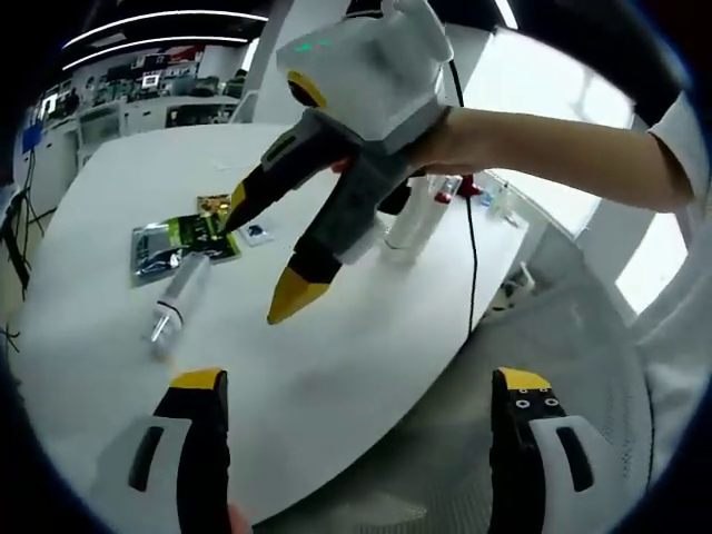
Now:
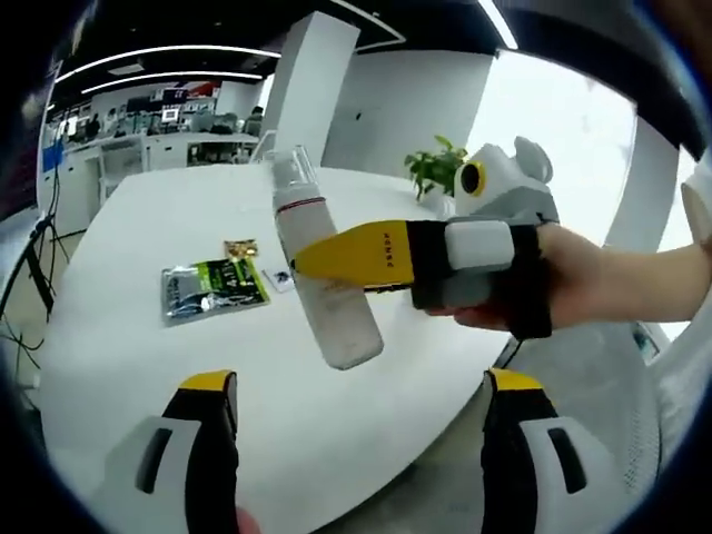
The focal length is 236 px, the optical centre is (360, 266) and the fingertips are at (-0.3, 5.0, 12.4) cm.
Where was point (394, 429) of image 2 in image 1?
[374, 396]
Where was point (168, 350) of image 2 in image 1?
[138, 311]
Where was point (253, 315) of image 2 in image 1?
[223, 270]
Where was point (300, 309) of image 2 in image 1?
[273, 263]
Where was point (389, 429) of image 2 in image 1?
[369, 396]
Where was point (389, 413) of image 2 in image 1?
[368, 375]
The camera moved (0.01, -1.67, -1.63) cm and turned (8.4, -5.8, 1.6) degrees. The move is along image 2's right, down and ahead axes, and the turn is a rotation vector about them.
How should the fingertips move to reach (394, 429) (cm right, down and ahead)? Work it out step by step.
Match in image 1: (374, 396)
Lens distortion: too large to triangulate
Depth by eye ≈ 20.0 cm
Right of the camera ≈ 3.5 cm
Down from the camera ≈ 16.9 cm
From the fingertips = (right, down, depth) - fingertips = (3.5, 16.9, 20.0) - (-0.3, 5.0, 12.4) = (3.8, 11.9, 7.6) cm
Is that point where the fingertips would close? no
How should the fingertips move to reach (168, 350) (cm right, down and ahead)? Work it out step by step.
Match in image 1: (138, 311)
Lens distortion: too large to triangulate
Depth by eye ≈ 18.9 cm
Right of the camera ≈ -21.9 cm
Down from the camera ≈ 9.6 cm
From the fingertips = (right, down, depth) - fingertips = (-21.9, 9.6, 18.9) - (-0.3, 5.0, 12.4) = (-21.6, 4.6, 6.5) cm
Is that point where the fingertips would close? no
